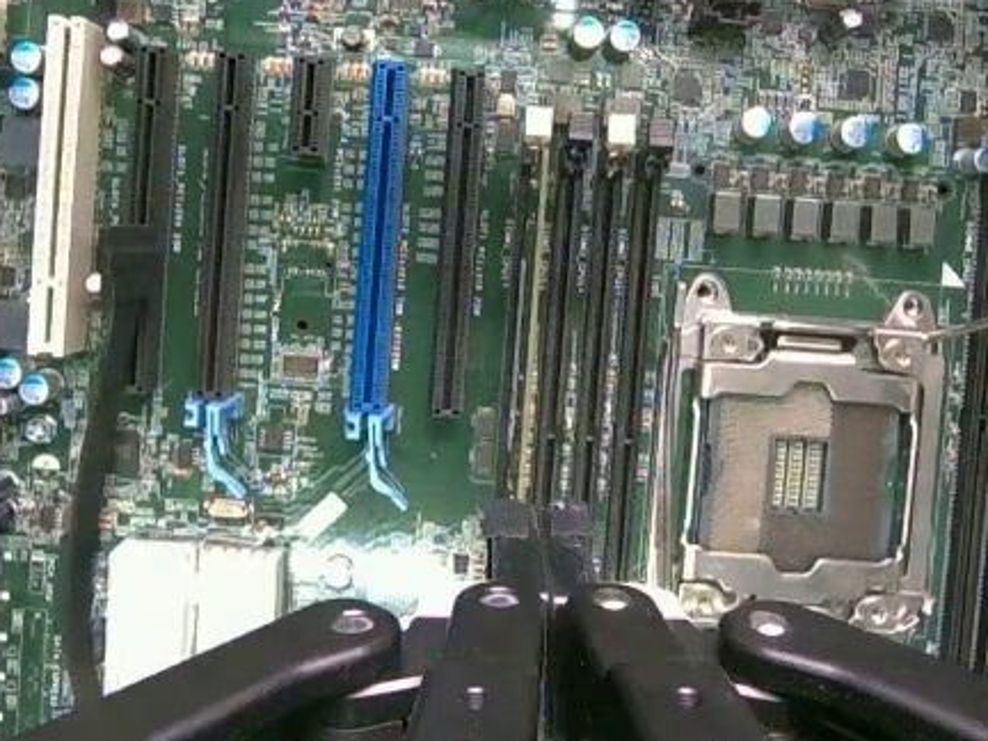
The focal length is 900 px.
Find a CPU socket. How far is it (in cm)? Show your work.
Location: (806, 421)
Opposite edges: (656, 441), (936, 467)
Span in pixels = √((936 − 656)² + (467 − 441)²) = 281 px
Actual span ≈ 7.6 cm
Distance = focal length × actual span / span in pixels = 900 × 7.6 / 281 = 24.3 cm
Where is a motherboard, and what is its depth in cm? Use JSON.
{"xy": [531, 220], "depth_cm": 23.9}
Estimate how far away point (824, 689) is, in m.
0.092
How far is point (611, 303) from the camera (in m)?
0.240
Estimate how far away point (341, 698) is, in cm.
9.4
